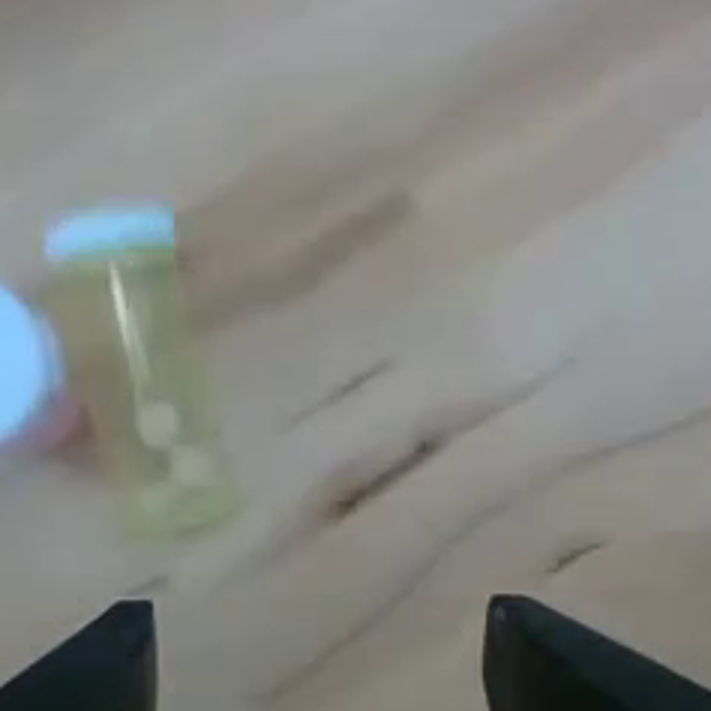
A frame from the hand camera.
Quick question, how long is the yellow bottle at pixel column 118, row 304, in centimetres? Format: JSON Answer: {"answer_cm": 7.2}
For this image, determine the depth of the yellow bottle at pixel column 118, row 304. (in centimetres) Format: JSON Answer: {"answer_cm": 21.0}
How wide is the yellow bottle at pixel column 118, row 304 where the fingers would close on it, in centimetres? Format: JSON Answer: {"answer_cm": 2.7}
